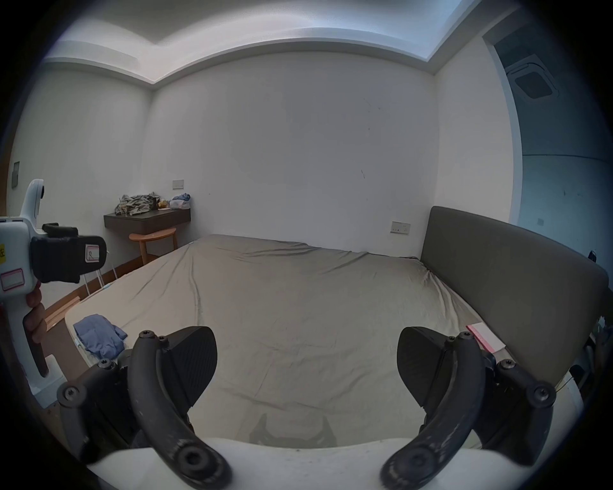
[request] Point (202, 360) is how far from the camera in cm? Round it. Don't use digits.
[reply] Seven centimetres
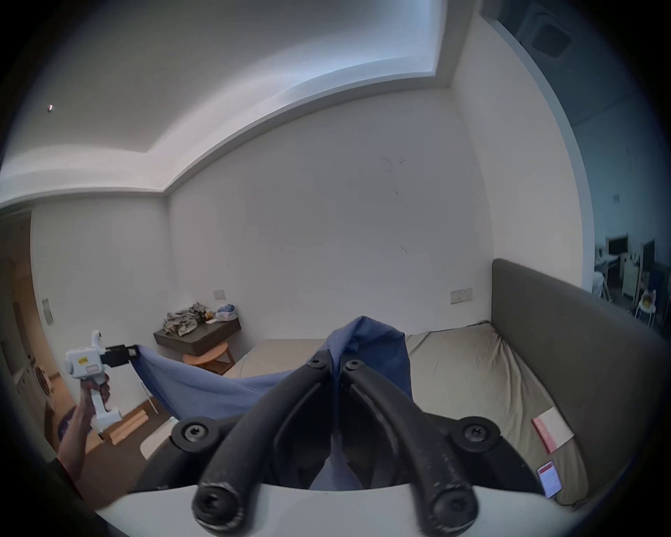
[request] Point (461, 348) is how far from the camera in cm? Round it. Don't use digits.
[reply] One hundred four centimetres
